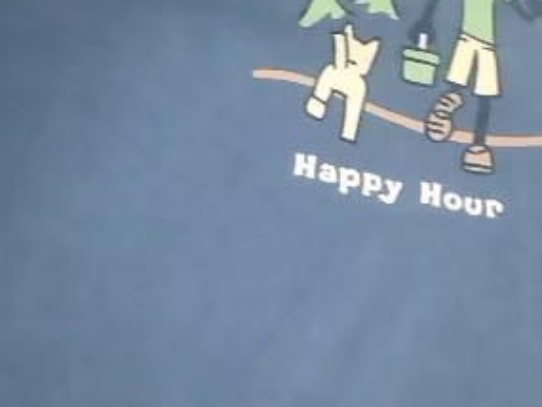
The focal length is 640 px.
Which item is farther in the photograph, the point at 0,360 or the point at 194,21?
the point at 194,21

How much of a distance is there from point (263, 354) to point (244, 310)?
0.015 metres

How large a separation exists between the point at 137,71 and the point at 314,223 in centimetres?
8.0

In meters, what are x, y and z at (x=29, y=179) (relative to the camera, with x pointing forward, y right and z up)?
(0.200, -0.075, 0.007)

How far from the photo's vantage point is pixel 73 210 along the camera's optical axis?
19.9 cm

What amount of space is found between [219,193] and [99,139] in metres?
0.042

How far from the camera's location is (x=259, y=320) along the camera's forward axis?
196mm

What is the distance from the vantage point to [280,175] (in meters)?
0.220

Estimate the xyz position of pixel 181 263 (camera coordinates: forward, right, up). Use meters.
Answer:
(0.199, -0.028, -0.019)

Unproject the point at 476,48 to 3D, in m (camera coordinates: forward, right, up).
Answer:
(0.259, 0.078, 0.058)

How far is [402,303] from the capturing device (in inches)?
8.19

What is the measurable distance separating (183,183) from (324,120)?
0.187 ft

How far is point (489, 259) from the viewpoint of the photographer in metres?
0.221

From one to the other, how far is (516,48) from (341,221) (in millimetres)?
106

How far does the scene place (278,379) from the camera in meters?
0.189

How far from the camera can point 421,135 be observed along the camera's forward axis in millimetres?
239

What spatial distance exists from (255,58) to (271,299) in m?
0.091

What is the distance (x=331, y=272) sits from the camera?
0.683 ft

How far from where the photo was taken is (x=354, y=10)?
256 millimetres
